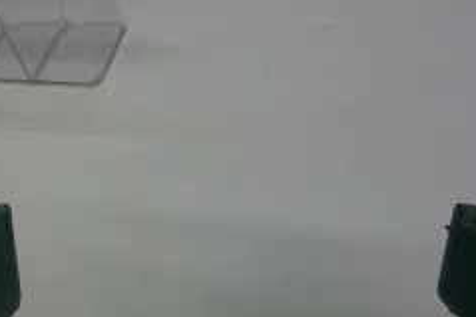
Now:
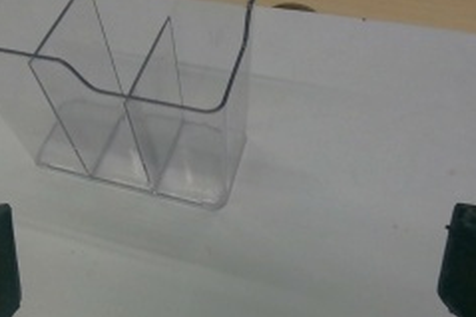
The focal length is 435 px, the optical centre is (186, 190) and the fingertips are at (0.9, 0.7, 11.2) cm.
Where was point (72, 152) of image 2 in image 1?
out of view
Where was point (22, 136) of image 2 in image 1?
out of view
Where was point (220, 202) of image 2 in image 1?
[97, 80]
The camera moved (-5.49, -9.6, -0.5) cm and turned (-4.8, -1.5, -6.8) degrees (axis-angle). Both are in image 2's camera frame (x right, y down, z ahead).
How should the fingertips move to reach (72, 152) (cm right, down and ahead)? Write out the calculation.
In image 1: out of view, so can't triangulate
Depth ≈ 24.8 cm
Right of the camera = (x - centre x) · depth / focal length = (72 - 186) · 24.8 / 435 = -6.5 cm
Down from the camera = (y - centre y) · depth / focal length = (152 - 190) · 24.8 / 435 = -2.2 cm
Offset = (right, down, depth) - fingertips = (-6.5, -2.2, 24.8) - (0.9, 0.7, 11.2) = (-7.4, -2.9, 13.6) cm
Is that point where the fingertips would close? no
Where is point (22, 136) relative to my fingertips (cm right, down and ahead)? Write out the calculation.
In image 1: out of view, so can't triangulate
Depth ≈ 25.1 cm
Right of the camera = (x - centre x) · depth / focal length = (22 - 186) · 25.1 / 435 = -9.5 cm
Down from the camera = (y - centre y) · depth / focal length = (136 - 190) · 25.1 / 435 = -3.1 cm
Offset = (right, down, depth) - fingertips = (-9.5, -3.1, 25.1) - (0.9, 0.7, 11.2) = (-10.4, -3.8, 13.9) cm
Is that point where the fingertips would close? no
